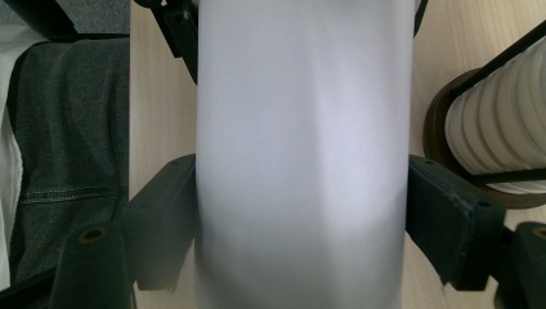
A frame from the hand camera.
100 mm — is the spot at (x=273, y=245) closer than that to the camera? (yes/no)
yes
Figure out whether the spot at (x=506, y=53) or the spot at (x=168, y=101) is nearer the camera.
the spot at (x=506, y=53)
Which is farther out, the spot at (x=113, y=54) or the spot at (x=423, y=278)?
the spot at (x=113, y=54)
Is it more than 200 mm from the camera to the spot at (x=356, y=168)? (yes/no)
no
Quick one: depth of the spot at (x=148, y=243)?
67 mm
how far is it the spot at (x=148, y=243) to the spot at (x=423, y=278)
201 mm
